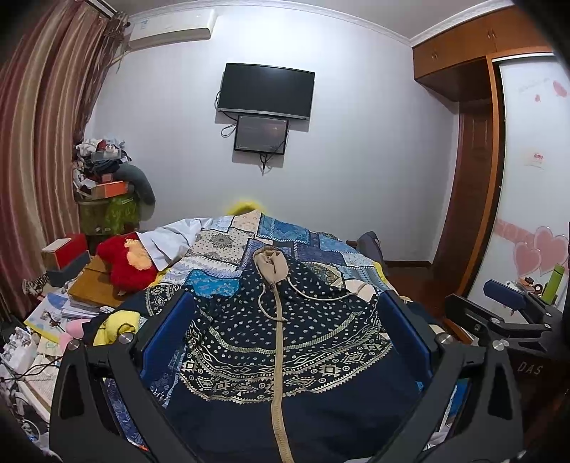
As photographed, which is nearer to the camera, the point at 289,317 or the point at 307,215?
the point at 289,317

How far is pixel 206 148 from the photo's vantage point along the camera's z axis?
1.646 meters

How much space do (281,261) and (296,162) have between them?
124.3 cm

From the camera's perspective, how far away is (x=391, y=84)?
1614 mm

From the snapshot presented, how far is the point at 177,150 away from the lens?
5.281 ft

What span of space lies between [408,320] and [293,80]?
1895 mm

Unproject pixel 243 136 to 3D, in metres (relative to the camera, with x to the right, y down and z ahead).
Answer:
(-0.328, -0.729, 1.588)

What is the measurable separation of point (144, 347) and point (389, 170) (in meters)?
2.184

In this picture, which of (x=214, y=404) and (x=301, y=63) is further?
(x=301, y=63)

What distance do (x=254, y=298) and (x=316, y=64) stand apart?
1912 mm

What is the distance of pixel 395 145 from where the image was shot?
1811 millimetres

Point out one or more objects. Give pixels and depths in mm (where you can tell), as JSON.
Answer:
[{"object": "red plush toy", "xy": [125, 264], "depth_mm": 578}, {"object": "blue patchwork quilt", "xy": [228, 246], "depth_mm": 894}, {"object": "bed", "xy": [285, 235], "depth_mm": 1073}, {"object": "wooden wardrobe", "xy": [477, 142]}]

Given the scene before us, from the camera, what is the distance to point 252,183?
5.861ft

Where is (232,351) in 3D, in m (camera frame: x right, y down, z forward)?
(-0.120, 0.277, 0.430)

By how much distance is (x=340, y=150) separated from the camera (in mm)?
1778

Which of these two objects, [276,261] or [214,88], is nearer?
[276,261]

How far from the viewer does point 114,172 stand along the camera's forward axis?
1244 mm

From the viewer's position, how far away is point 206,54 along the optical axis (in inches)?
53.85
